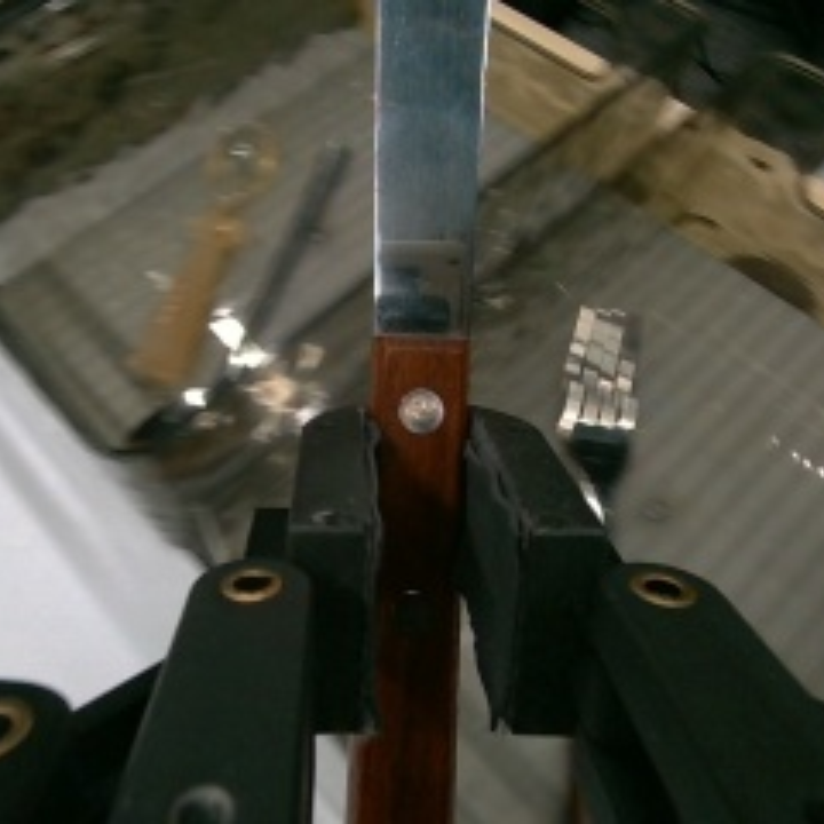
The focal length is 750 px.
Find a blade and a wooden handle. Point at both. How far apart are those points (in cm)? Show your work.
Blade: pixel (424, 207), depth ≈ 8.8 cm
Wooden handle: pixel (166, 355), depth ≈ 29.1 cm
Gap across the image ≈ 7.7 cm
Depth gap = 29.1 − 8.8 = 20.3 cm
Distance = √(gap across the image² + depth gap²) = √(7.7² + 20.3²) = 21.7 cm
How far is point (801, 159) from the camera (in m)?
0.276
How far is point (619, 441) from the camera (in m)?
0.266
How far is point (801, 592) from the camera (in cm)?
24.0
